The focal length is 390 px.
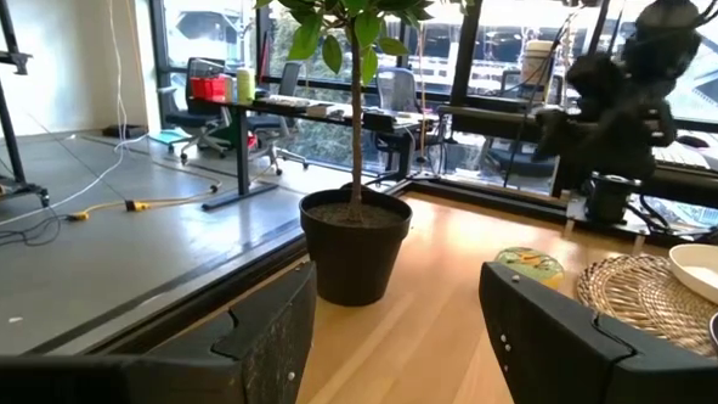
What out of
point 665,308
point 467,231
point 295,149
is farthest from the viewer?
point 295,149

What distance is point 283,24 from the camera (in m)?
4.039

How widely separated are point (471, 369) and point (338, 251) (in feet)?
0.540

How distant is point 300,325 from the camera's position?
8.6cm

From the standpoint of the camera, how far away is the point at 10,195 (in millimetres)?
2724

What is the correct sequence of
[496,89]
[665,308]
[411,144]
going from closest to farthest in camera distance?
[665,308], [496,89], [411,144]

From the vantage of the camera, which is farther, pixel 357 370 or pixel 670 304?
pixel 670 304

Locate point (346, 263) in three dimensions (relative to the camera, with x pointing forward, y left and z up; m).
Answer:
(0.397, 0.012, -0.062)

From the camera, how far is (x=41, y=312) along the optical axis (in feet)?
5.666

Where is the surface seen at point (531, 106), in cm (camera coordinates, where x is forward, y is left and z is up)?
(103.0, -45.5, 25.1)

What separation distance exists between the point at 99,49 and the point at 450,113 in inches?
193.99

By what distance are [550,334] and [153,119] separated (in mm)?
5576

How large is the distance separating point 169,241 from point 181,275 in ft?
1.472

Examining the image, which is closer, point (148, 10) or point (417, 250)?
point (417, 250)

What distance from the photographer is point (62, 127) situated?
14.653 ft

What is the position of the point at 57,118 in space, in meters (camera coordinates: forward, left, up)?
(4.410, 3.343, 0.922)

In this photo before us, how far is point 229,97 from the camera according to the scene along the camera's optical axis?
2.582m

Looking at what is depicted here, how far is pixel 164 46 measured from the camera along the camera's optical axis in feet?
15.719

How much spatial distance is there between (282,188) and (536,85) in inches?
108.96

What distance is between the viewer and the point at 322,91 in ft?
12.752

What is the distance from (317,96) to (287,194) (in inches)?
43.57

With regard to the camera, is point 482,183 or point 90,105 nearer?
point 482,183

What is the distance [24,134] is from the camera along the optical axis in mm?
4250
